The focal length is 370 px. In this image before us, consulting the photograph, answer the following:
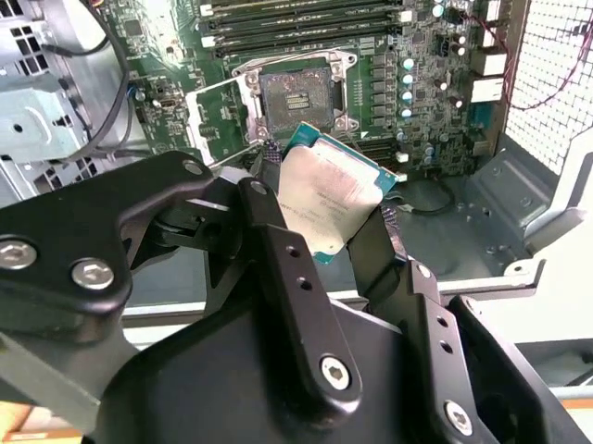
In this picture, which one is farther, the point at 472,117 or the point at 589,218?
the point at 472,117

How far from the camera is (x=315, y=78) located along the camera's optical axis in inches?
11.94

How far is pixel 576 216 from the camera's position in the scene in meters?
0.21

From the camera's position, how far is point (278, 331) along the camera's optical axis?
0.07 meters

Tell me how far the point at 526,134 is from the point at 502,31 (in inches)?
3.12

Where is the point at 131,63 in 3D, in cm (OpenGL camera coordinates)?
(-13.5, 13.0, -30.1)

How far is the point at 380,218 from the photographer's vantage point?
0.14m

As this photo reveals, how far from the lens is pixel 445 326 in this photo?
3.70 inches

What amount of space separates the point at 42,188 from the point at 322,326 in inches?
11.89

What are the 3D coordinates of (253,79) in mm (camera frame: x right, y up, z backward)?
(-34, 116, -300)

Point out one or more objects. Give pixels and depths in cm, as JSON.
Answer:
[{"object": "cpu", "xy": [334, 191], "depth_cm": 14.4}, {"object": "green motherboard", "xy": [422, 88], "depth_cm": 30.9}, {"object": "uncovered socket", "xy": [294, 95], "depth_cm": 31.2}]

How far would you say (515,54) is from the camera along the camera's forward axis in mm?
262

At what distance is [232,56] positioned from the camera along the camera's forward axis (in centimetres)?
29.6

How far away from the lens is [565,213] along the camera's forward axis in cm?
21.9

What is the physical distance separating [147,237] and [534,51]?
27.3cm

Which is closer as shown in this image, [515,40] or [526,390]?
[526,390]

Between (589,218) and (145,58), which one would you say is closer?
(589,218)

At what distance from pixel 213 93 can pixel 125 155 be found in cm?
11.8
